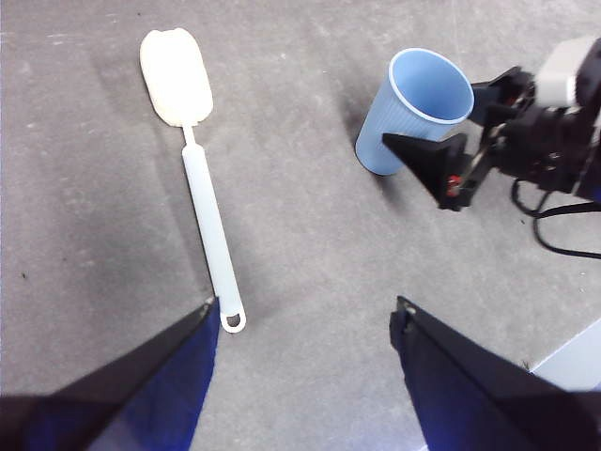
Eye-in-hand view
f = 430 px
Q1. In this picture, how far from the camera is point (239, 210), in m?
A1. about 0.390 m

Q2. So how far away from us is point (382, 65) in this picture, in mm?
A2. about 539 mm

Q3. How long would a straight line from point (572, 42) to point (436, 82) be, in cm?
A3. about 12.5 cm

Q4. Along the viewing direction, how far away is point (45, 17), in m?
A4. about 0.423 m

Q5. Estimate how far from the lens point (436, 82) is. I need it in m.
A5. about 0.409 m

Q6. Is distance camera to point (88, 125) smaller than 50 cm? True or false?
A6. true

